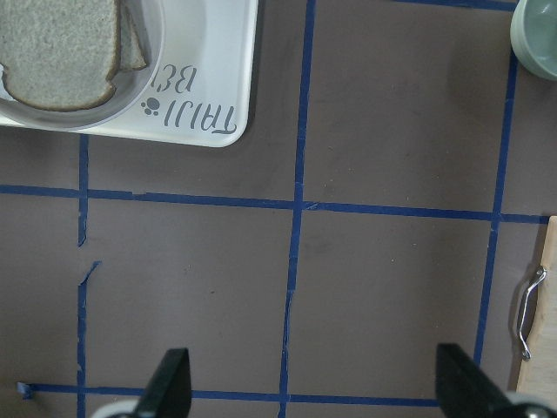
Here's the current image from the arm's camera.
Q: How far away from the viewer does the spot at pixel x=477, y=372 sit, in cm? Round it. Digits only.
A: 12
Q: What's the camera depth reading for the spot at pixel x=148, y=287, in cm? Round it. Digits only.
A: 47
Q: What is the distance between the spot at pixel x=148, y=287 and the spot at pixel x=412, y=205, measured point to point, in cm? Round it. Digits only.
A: 32
